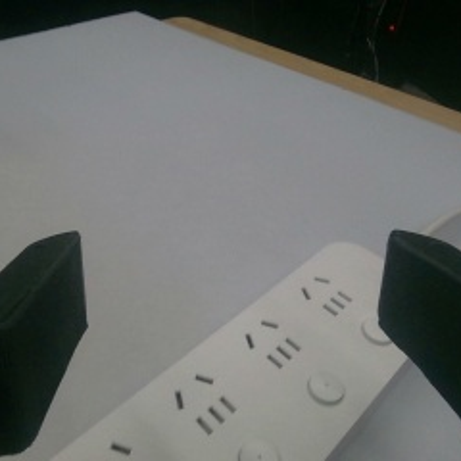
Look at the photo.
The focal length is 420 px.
From the button seen at <325, 387> to the power strip seen at <266, 396> it is 2.5cm.
The real-world width of the button seen at <325, 387> is close to 1.5cm.
The depth at the power strip seen at <266, 396> is 16.9cm.
